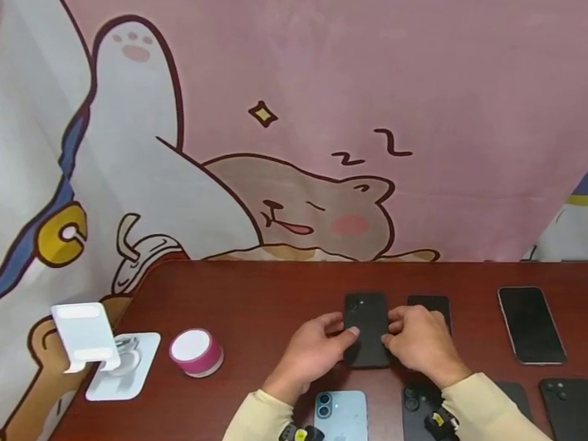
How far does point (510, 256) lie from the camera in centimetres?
64.9

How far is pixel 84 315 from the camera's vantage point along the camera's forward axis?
0.56 metres

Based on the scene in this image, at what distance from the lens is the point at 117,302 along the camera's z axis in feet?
2.47

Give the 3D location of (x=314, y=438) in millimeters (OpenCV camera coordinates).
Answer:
(23, 295, 456)

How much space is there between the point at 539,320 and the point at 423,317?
22.0 centimetres

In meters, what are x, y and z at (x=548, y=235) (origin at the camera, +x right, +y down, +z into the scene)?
(0.432, 0.026, 0.611)

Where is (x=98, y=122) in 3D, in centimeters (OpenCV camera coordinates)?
(-25.4, -14.2, 57.6)

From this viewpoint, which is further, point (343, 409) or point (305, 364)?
point (343, 409)

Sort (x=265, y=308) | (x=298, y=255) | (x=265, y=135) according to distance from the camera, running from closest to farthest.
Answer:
1. (x=265, y=135)
2. (x=265, y=308)
3. (x=298, y=255)

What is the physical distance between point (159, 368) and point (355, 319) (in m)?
0.32

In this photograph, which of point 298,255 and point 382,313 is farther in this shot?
point 298,255

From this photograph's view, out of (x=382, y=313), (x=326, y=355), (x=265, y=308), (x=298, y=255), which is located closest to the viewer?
(x=326, y=355)

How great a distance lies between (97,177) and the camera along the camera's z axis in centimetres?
62.6

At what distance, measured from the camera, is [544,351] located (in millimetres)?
510

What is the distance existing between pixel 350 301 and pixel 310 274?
0.372 ft

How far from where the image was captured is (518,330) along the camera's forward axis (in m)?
0.54

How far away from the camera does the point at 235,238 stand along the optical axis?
0.74 metres

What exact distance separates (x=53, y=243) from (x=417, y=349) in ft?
1.60

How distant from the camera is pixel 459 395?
0.39m

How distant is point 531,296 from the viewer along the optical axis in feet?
1.90

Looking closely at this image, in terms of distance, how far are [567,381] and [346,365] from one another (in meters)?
0.31

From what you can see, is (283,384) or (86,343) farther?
(86,343)

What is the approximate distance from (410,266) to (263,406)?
387mm
